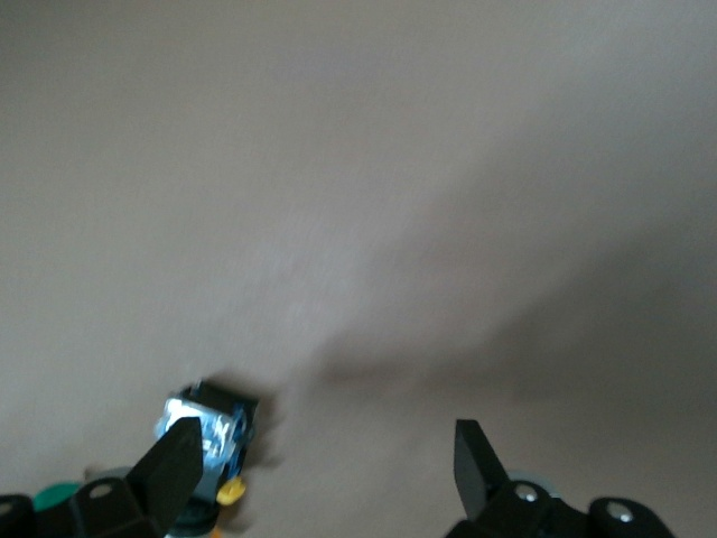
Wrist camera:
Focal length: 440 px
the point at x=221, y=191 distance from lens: 207mm
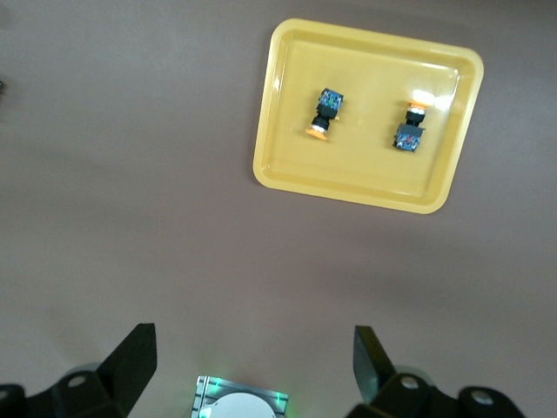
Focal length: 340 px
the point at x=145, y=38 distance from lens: 548mm
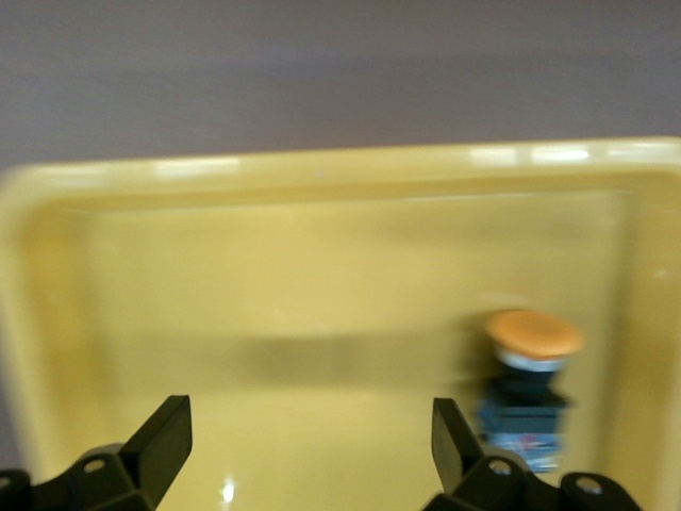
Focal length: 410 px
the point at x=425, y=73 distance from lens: 191mm
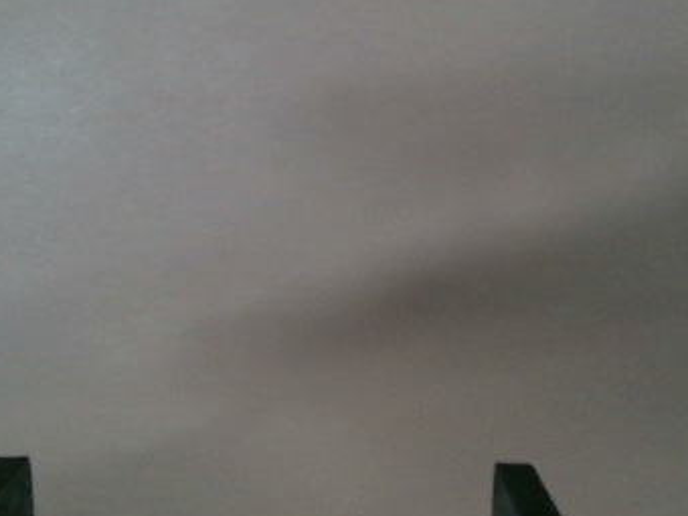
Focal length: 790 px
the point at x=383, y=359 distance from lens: 278mm
